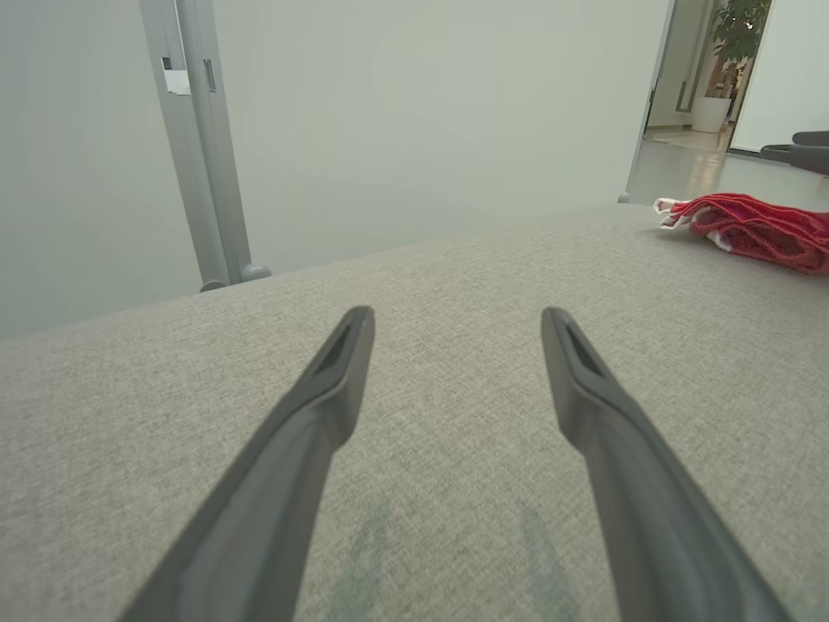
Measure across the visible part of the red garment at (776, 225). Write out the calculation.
Physical span ≈ 4.7 cm
Edges: (769, 261), (780, 206)
Span in the image = √((780 − 769)² + (261 − 206)²) = 56 px
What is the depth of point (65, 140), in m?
0.415
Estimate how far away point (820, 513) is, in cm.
13.9
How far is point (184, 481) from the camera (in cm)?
13.5
